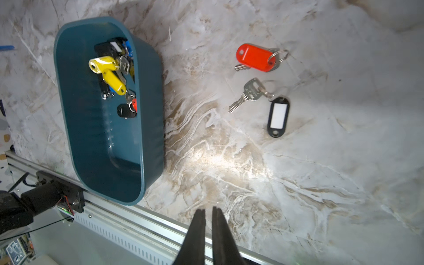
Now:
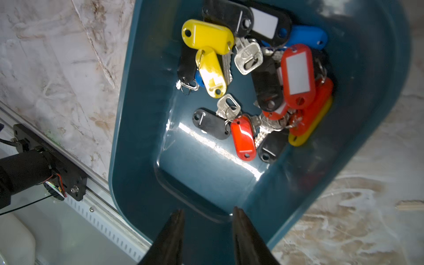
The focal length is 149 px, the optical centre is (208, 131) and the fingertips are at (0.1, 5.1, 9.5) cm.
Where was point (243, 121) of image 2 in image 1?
[134, 99]
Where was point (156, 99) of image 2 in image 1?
[91, 108]
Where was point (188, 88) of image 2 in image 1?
[110, 96]
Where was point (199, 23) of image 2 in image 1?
[96, 59]
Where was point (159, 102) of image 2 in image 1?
[95, 111]
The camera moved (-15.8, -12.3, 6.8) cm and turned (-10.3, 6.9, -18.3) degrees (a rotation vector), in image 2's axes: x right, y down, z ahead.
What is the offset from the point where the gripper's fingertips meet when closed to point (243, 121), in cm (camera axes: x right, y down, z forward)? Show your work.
In image 1: (134, 99)
Lens distortion: small
With the camera's turn undone = (134, 99) rotated by (10.3, -6.9, 18.3) degrees = (125, 38)
Parallax in x = 125 − 243 = -118 px
Pixels from centre = 125 − 208 = -83 px
Depth = (focal length × move right − pixels from centre × move ahead) ÷ parallax = (149 × (-15.8) − (-83) × 6.8) ÷ (-118) = (-2354.2 − (-564.4)) ÷ (-118) = -1789.8 ÷ (-118) = 15.2 cm
Right of the camera = (x − centre x) × depth ÷ focal length = (243 − 208) × 15.2 ÷ 149 = 3.6 cm
Down from the camera = (y − centre y) × depth ÷ focal length = (121 − 131) × 15.2 ÷ 149 = -1.0 cm
From the fingertips = (right, down, depth) − fingertips = (3.6, -1.0, 15.2) − (0.1, 5.1, 9.5) = (3.5, -6.1, 5.7) cm
Is that point where the fingertips would close? no
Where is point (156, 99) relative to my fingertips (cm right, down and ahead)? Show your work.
In image 1: (91, 108)
Lens distortion: small
With the camera's turn undone = (91, 108) rotated by (10.3, -6.9, 18.3) degrees = (69, 29)
Parallax in x = 69 − 156 = -87 px
Pixels from centre = 69 − 208 = -139 px
Depth = (focal length × move right − pixels from centre × move ahead) ÷ parallax = (149 × (-15.8) − (-139) × 6.8) ÷ (-87) = (-2354.2 − (-945.2)) ÷ (-87) = -1409 ÷ (-87) = 16.2 cm
Right of the camera ≈ -5.7 cm
Down from the camera ≈ -3.2 cm
From the fingertips = (right, down, depth) − fingertips = (-5.7, -3.2, 16.2) − (0.1, 5.1, 9.5) = (-5.8, -8.3, 6.7) cm
Is that point where the fingertips would close? no
